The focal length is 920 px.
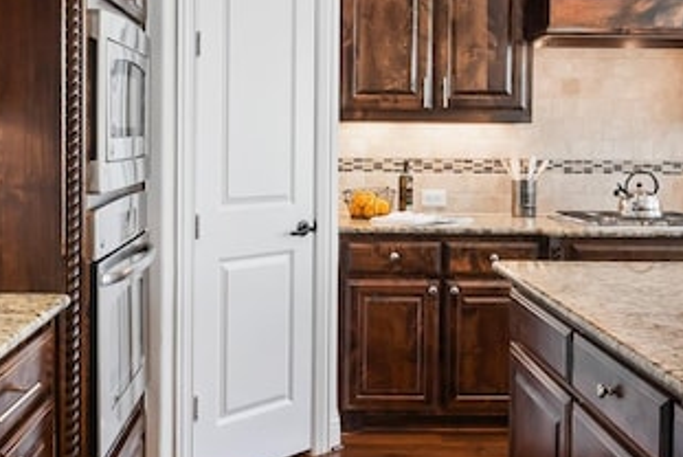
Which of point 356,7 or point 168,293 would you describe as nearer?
point 168,293

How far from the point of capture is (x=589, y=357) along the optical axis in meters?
2.10

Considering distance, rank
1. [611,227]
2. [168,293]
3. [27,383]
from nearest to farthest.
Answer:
1. [27,383]
2. [168,293]
3. [611,227]

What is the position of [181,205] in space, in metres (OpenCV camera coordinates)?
(-0.55, -0.08, 3.14)

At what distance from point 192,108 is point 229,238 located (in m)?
0.50

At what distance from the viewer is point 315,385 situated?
12.4 ft

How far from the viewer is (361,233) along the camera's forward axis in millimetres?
4026

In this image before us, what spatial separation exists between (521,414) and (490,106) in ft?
6.54

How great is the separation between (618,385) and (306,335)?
6.25 feet

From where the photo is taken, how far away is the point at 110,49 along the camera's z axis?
2.42 meters

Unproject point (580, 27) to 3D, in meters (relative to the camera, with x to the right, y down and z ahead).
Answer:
(1.07, -0.90, 4.08)

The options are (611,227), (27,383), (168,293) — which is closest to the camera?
(27,383)

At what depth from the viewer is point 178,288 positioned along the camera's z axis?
318cm

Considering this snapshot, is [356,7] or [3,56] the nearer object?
[3,56]

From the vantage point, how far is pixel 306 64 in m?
3.56

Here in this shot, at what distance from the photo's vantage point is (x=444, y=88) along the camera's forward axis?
4.30 meters

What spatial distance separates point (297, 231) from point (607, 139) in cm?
198

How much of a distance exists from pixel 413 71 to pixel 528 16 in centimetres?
61

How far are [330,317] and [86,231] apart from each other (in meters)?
1.61

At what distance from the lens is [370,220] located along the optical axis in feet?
13.8

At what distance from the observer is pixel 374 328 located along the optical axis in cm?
408

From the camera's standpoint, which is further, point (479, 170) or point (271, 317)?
point (479, 170)

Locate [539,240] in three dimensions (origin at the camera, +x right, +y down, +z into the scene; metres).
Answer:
(0.86, 0.05, 4.07)
